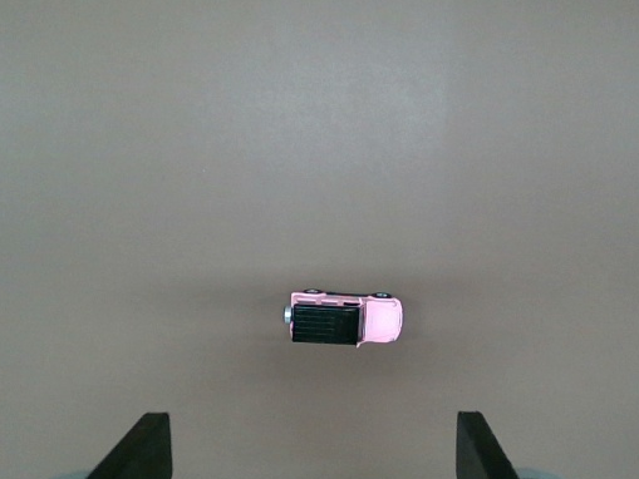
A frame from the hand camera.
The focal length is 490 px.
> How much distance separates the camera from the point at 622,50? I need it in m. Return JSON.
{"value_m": 0.519}
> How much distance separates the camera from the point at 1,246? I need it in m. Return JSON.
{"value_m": 0.577}
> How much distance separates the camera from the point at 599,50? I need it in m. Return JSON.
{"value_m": 0.521}
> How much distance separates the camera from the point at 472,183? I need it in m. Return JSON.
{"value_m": 0.545}
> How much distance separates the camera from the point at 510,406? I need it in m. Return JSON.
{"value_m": 0.574}
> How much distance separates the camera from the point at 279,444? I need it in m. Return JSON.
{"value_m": 0.593}
